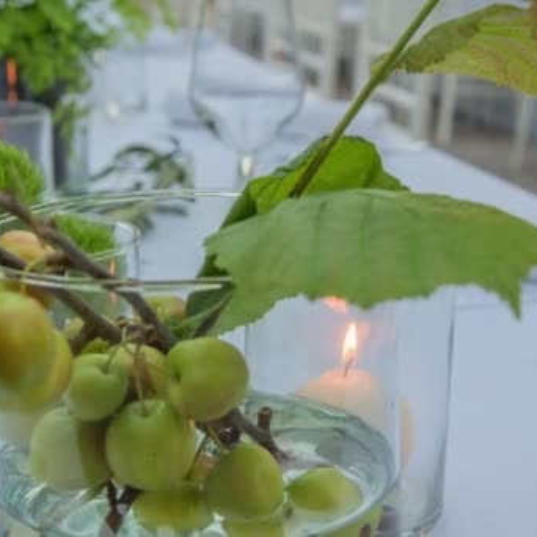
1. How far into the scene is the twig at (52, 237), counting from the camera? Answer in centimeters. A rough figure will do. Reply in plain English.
Depth: 50 centimeters.
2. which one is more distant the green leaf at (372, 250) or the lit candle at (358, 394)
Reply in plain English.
The lit candle sits farther back.
